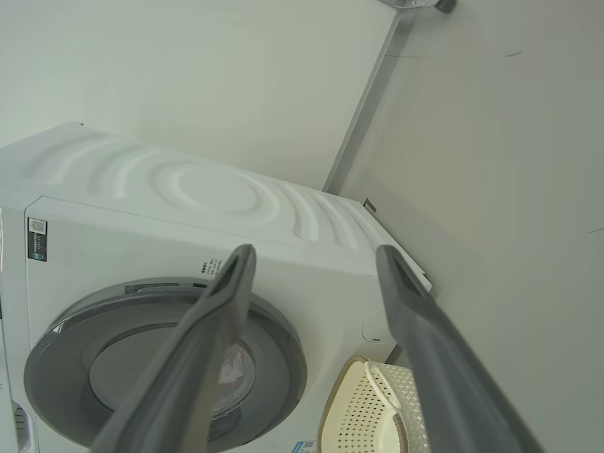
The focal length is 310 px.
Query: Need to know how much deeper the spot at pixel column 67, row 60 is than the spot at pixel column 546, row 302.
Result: 38.9 cm.
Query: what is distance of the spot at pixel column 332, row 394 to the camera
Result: 58.2 cm.
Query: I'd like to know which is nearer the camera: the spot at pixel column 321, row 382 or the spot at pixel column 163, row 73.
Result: The spot at pixel column 321, row 382.
